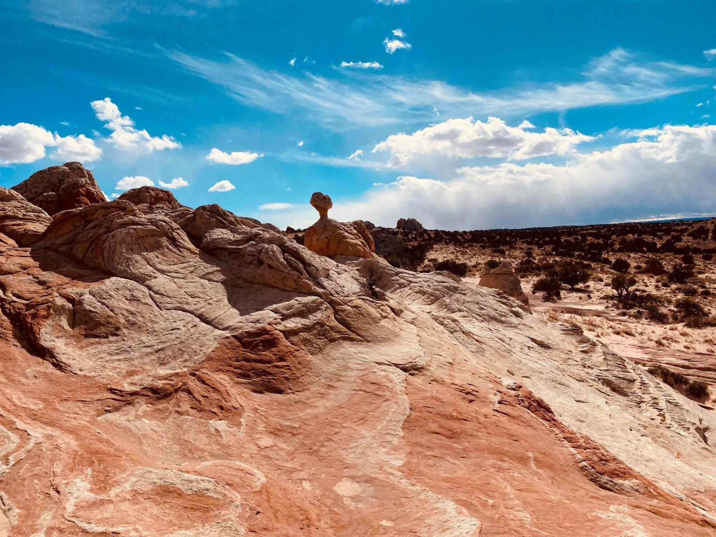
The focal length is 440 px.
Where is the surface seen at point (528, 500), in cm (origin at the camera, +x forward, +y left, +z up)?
(619, -240, -327)

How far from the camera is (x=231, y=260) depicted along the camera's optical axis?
12523 millimetres

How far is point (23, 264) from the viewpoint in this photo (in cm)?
1069

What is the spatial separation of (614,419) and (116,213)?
14633mm

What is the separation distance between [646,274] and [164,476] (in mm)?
46138

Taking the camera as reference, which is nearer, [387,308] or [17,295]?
[17,295]

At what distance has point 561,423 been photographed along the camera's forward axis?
9.52 m

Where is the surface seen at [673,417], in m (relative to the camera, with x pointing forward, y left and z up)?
(12.88, -9.26, -4.36)

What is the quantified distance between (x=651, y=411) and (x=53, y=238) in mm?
17888

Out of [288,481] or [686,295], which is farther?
[686,295]

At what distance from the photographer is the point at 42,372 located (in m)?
7.75

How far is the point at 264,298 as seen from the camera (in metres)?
10.9

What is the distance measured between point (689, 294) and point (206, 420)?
3748cm

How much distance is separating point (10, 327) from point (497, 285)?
23747 mm

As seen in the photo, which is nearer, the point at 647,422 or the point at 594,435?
the point at 594,435

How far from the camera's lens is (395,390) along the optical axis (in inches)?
346

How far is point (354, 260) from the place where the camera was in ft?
70.2

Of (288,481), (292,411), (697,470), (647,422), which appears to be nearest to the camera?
(288,481)

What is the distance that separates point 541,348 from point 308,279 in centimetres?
910

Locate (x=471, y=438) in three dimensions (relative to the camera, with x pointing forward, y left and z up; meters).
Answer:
(7.81, -2.01, -3.02)

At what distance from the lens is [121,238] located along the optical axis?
11.4 meters

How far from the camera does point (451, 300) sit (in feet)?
55.1

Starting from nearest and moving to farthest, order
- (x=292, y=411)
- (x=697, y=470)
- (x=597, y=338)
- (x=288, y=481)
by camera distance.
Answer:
(x=288, y=481) → (x=292, y=411) → (x=697, y=470) → (x=597, y=338)
